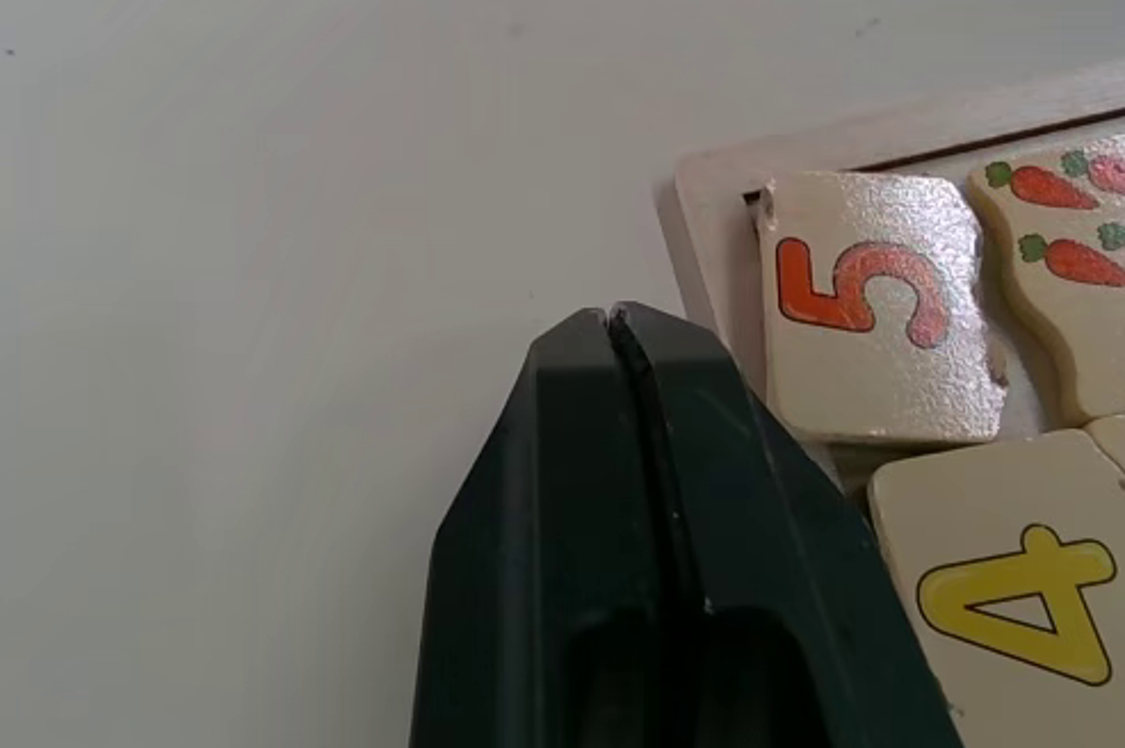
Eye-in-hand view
breadth of the tile @ (879, 356):
2.6 centimetres.
the tile @ (879, 356) distance to camera:
11.0 centimetres.
